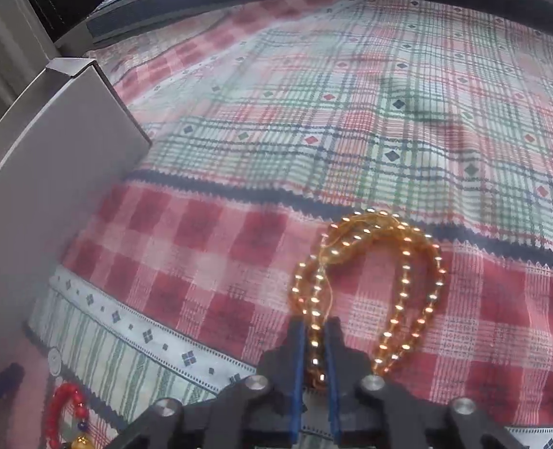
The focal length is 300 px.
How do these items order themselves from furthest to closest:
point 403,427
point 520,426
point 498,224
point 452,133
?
point 452,133 > point 498,224 > point 520,426 > point 403,427

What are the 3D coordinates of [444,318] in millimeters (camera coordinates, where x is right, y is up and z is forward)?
(78, -43, 118)

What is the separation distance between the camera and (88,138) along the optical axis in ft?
0.634

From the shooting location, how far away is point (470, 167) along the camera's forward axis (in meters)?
0.150

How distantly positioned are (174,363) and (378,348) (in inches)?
4.28

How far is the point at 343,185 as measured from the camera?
17.0 cm

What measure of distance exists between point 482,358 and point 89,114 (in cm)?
29.2

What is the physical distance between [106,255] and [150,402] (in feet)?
0.365

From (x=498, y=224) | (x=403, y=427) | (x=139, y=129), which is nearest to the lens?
(x=403, y=427)

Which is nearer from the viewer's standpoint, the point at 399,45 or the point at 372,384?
the point at 372,384

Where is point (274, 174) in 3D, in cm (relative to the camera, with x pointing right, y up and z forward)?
(-0.1, 3.2, 18.7)

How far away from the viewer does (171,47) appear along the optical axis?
1.212ft

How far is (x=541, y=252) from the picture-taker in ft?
0.371

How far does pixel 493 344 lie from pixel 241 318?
0.126 metres

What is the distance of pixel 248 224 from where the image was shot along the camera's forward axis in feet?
0.572

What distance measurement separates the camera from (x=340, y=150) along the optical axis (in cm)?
18.4

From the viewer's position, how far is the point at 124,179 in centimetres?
22.9

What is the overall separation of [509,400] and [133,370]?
0.204 metres

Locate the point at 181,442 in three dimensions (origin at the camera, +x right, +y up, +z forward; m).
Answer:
(-0.024, -0.050, 0.053)

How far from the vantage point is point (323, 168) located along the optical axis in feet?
0.588

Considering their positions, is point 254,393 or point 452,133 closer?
point 254,393

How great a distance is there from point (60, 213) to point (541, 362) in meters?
0.337

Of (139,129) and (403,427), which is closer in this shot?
(403,427)
